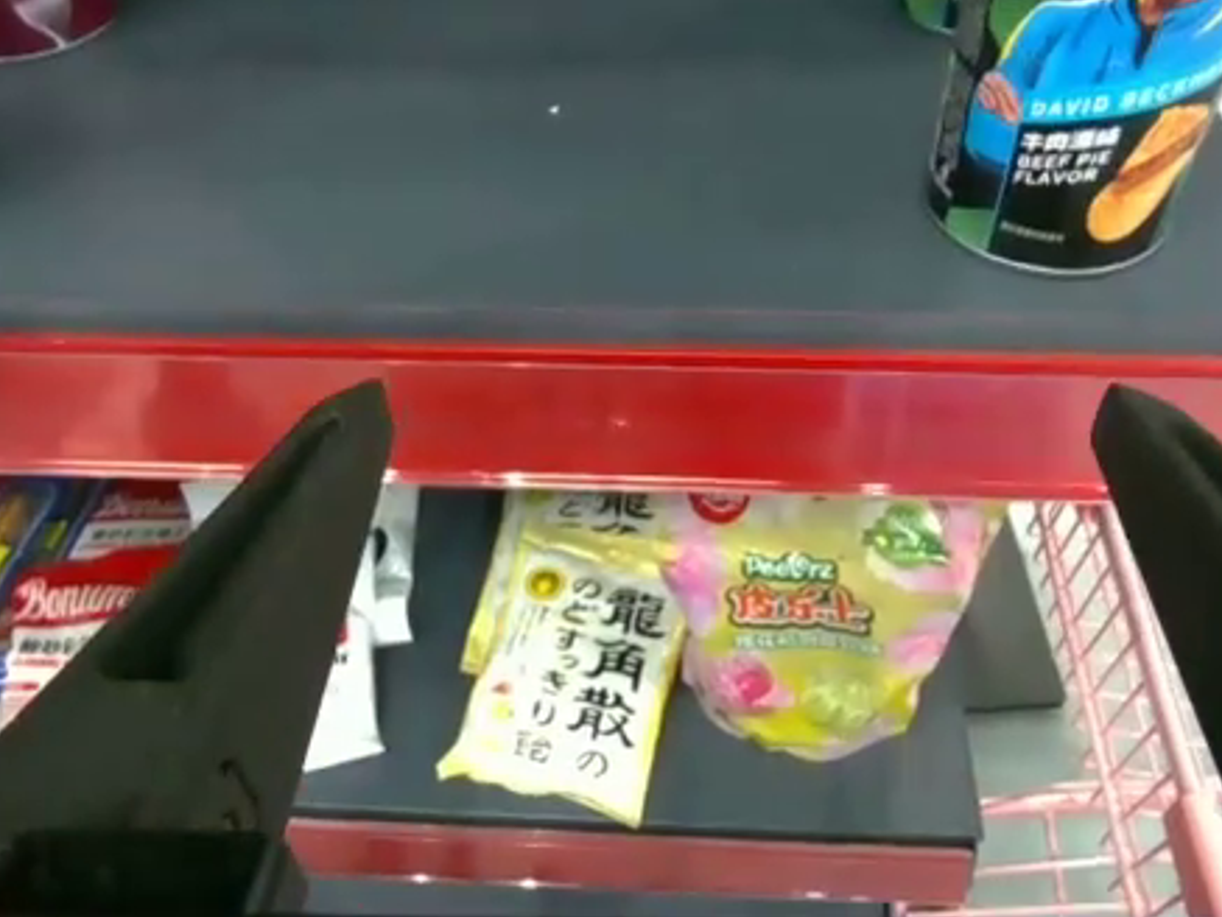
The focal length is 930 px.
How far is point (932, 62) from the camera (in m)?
0.314
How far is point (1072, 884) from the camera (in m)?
0.987
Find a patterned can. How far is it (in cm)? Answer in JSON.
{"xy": [1103, 26], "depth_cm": 19.2}
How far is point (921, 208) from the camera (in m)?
0.255
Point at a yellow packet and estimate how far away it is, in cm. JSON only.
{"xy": [574, 683], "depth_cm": 58.7}
